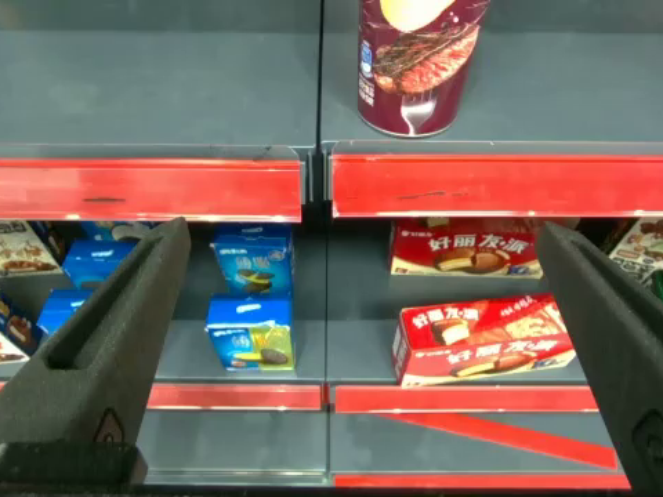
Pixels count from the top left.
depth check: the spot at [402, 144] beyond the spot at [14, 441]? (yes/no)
yes
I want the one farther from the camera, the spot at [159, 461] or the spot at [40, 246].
the spot at [159, 461]
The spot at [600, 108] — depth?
28.4 centimetres
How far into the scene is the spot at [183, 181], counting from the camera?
28.0 centimetres
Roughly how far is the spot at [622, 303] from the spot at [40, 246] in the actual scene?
71.3 centimetres
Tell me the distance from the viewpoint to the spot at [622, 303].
9.1 centimetres
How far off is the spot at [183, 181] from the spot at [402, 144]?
13.6 centimetres
